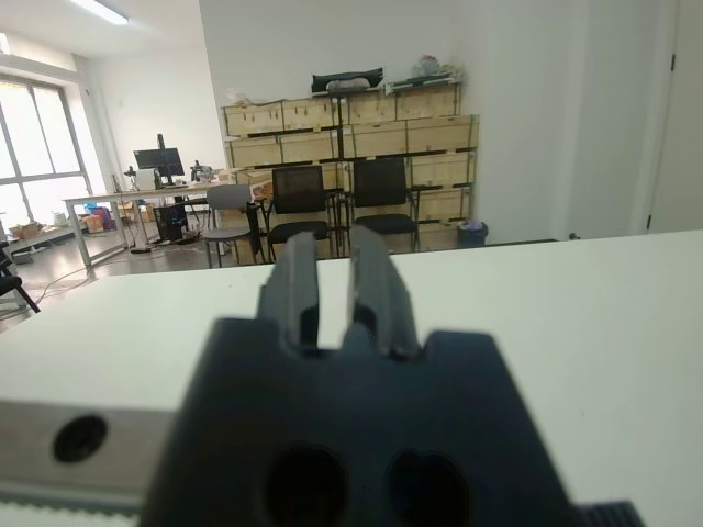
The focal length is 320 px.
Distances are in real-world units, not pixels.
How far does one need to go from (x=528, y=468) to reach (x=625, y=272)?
60.4 cm

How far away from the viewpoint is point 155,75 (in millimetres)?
4466

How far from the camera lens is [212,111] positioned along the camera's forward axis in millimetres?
4440

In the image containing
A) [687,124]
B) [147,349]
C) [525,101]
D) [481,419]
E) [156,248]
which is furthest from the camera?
[156,248]

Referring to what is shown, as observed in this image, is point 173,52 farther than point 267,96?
Yes

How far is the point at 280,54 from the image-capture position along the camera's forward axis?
2.813 m

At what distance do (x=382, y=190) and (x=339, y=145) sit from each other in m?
0.622

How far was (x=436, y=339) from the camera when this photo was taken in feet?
0.203

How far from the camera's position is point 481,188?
8.954 feet

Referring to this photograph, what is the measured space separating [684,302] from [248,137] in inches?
120.32

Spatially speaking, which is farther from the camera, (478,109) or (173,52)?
(173,52)

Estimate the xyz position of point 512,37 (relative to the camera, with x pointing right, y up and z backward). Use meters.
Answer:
(1.268, 1.601, -2.256)

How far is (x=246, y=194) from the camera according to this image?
2.284 meters

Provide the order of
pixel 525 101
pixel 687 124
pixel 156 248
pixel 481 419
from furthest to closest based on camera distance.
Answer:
pixel 156 248, pixel 525 101, pixel 687 124, pixel 481 419

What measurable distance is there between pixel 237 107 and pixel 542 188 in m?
2.656

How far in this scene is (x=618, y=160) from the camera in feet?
7.375

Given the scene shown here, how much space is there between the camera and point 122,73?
4.573 meters

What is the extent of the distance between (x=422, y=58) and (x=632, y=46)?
144.4cm

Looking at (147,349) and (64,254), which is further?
(64,254)

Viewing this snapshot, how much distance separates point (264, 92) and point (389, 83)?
1.114 meters

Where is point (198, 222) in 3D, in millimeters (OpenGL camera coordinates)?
(-1774, 566, -4292)

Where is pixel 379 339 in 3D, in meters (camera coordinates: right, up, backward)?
(0.010, -0.015, -0.066)

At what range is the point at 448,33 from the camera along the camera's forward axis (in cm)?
274.5
